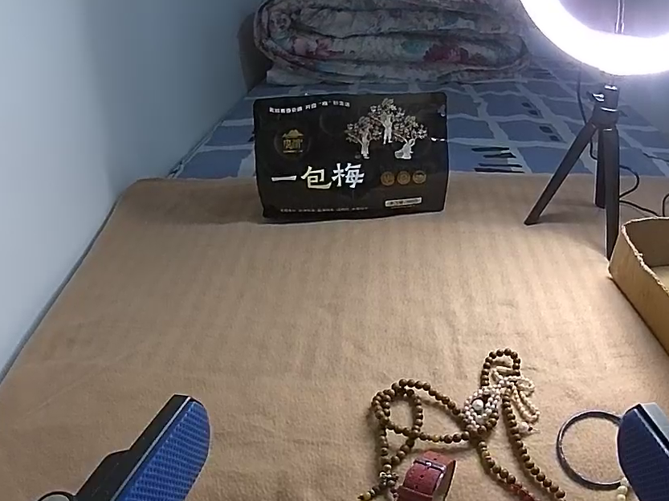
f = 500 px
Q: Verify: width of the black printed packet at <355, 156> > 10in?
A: no
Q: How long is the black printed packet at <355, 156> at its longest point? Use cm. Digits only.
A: 23.5
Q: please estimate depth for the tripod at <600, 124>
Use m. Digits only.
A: 0.527
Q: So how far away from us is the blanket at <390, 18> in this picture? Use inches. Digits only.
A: 44.5
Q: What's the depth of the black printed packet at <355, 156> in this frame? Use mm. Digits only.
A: 587
